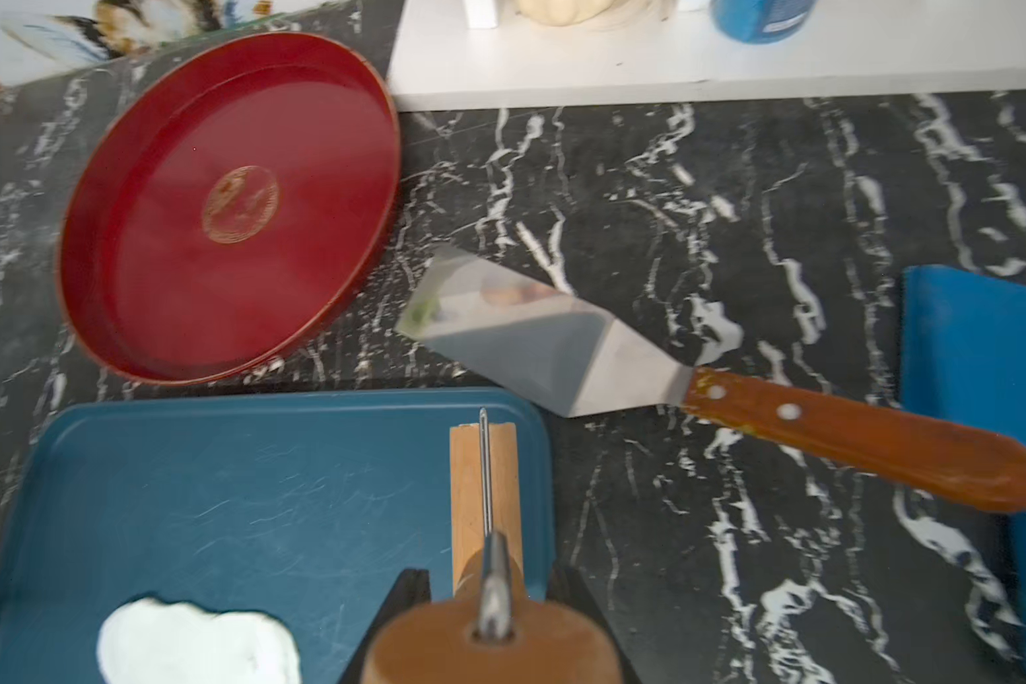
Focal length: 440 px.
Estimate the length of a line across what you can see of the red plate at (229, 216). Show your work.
True span ≈ 29.9 cm
Edges: (91, 353), (373, 70)
Span in pixels = sqrt((373 - 91)^2 + (353 - 70)^2) = 400 px
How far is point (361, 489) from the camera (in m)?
0.280
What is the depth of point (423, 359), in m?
0.305
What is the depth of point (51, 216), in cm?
42.5
